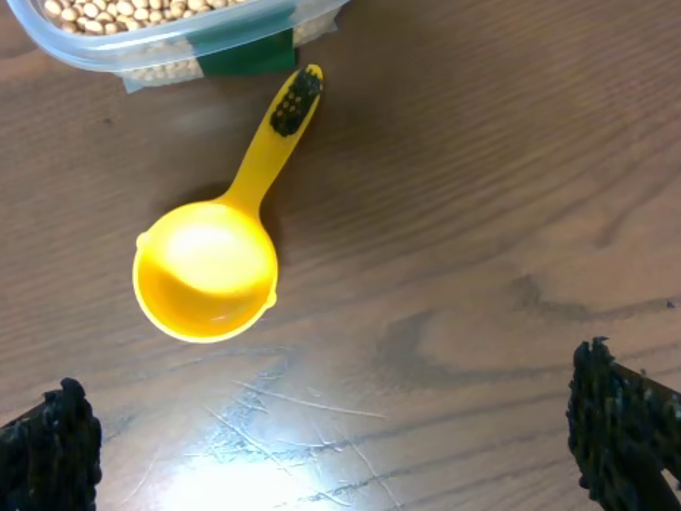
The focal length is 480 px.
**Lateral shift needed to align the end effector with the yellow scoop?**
The left-right offset of the yellow scoop with respect to the end effector is 53 millimeters to the left.

